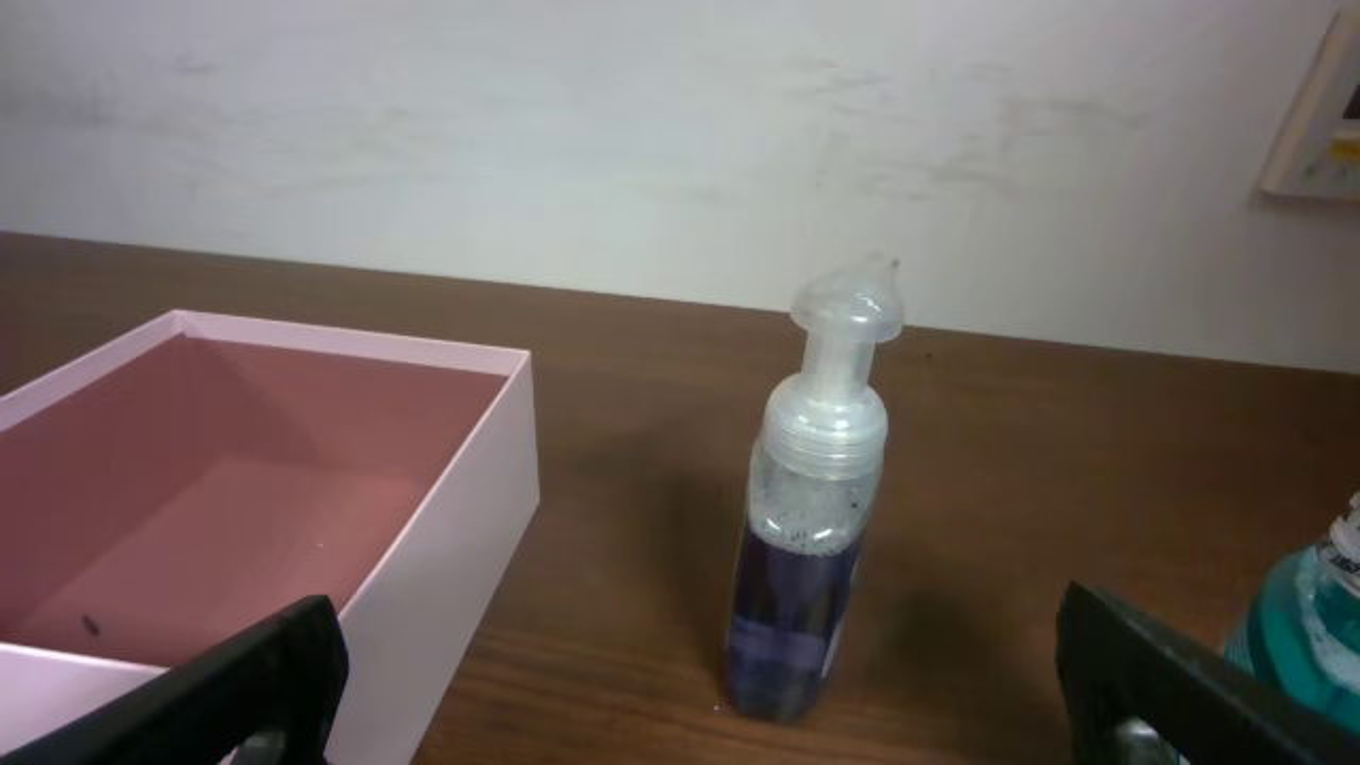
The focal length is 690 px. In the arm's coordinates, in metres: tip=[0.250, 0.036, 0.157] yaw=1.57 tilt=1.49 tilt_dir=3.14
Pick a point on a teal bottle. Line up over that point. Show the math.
Teal bottle: at (1297, 636)
Going straight down, the gripper lands: below the image
Error right in the image ≈ 0.145 m
Error up in the image ≈ 0.043 m
Image right, in the arm's axes = (cos(yaw), sin(yaw)) = (cos(1.57), sin(1.57)) = (0.001, 1.000)
Image up, in the arm's axes = (-sin(yaw), cos(yaw)) = (-1.000, 0.001)
Move = error right · image right + error up · image up = 0.145 · (0.001, 1.000) + 0.043 · (-1.000, 0.001) = (-0.043, 0.145) m
New position = tip + move = (0.250, 0.036) + (-0.043, 0.145) = (0.207, 0.181) m
Length of the move = √((-0.043)² + 0.145²) = 0.151 m
Lined up to begin with (within 0.02 m)? 0.151 ≥ 0.02, so no
